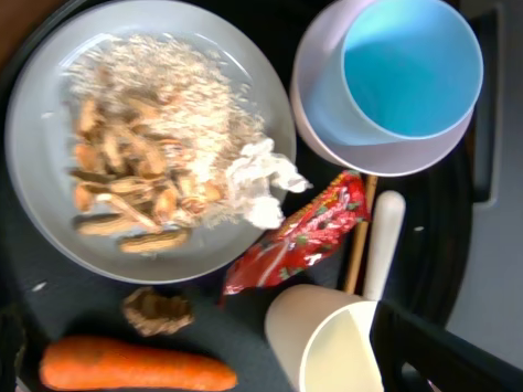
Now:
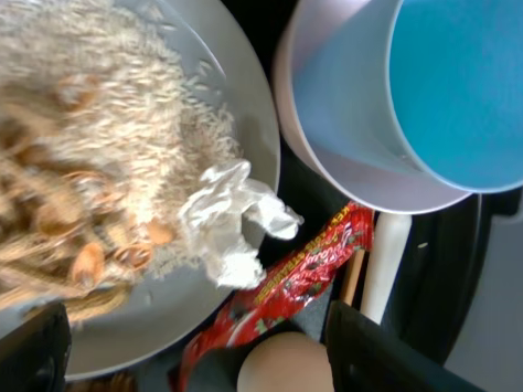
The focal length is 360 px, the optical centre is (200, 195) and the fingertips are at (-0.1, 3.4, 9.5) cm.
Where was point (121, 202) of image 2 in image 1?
[190, 164]
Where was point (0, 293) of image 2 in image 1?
[108, 221]
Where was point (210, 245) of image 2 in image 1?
[246, 195]
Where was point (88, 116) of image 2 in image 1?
[173, 109]
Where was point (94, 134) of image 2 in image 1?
[176, 119]
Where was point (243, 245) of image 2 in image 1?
[268, 193]
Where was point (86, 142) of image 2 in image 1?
[171, 124]
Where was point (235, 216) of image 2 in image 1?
[263, 178]
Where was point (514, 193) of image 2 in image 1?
[487, 184]
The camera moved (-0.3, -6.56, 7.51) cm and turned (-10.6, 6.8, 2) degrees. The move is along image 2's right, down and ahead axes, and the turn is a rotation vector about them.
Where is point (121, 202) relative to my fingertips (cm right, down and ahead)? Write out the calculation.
In image 1: (190, 164)
Lens distortion: small
With the camera's turn undone = (190, 164) rotated by (10.6, -6.8, -2) degrees = (143, 95)
Parallax in y = 95 - 202 = -107 px
Pixels from centre = 95 - 195 = -100 px
Depth = (focal length * move down - pixels from centre * move ahead) / parallax = (360 * (-6.56) - (-100) * 7.51) / (-107) = (-2361.6 - (-751)) / (-107) = -1610.6 / (-107) = 15.1 cm
Right of the camera = (x - centre x) * depth / focal length = (121 - 200) * 15.1 / 360 = -3.3 cm
Down from the camera = (y - centre y) * depth / focal length = (202 - 195) * 15.1 / 360 = 0.3 cm
From the fingertips = (right, down, depth) - fingertips = (-3.3, 0.3, 15.1) - (-0.1, 3.4, 9.5) = (-3.2, -3.1, 5.6) cm
Would closing now pinch that exact spot? no
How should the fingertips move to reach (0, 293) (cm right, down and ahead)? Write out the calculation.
In image 1: (108, 221)
Lens distortion: small
With the camera's turn undone = (108, 221) rotated by (10.6, -6.8, -2) degrees = (60, 158)
Parallax in y = 158 - 293 = -135 px
Pixels from centre = 158 - 195 = -37 px
Depth = (focal length * move down - pixels from centre * move ahead) / parallax = (360 * (-6.56) - (-37) * 7.51) / (-135) = (-2361.6 - (-277.87)) / (-135) = -2083.73 / (-135) = 15.4 cm
Right of the camera = (x - centre x) * depth / focal length = (0 - 200) * 15.4 / 360 = -8.6 cm
Down from the camera = (y - centre y) * depth / focal length = (293 - 195) * 15.4 / 360 = 4.2 cm
From the fingertips = (right, down, depth) - fingertips = (-8.6, 4.2, 15.4) - (-0.1, 3.4, 9.5) = (-8.5, 0.8, 5.9) cm
Would closing now pinch that exact spot? no
